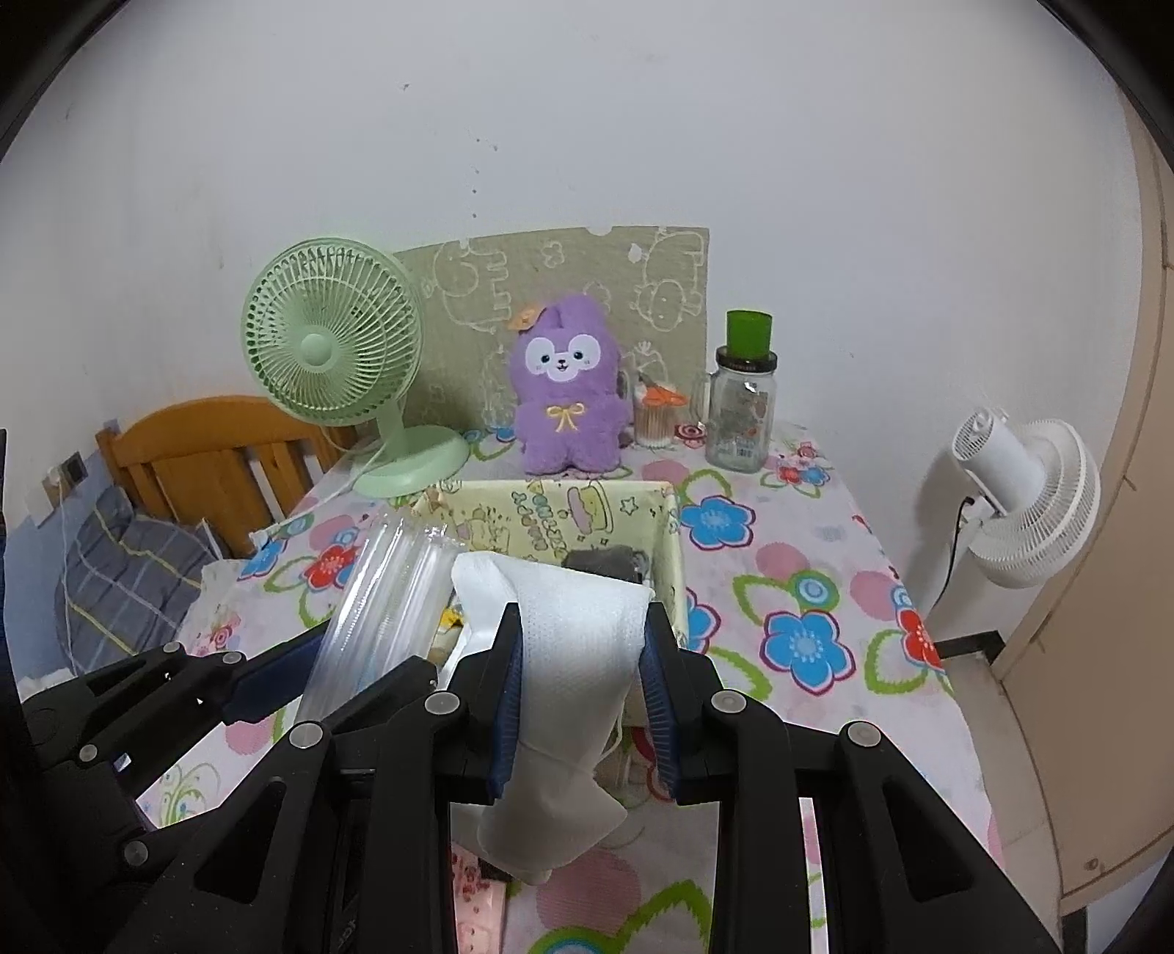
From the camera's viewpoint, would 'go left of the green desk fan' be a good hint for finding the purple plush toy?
no
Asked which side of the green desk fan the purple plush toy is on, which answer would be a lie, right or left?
left
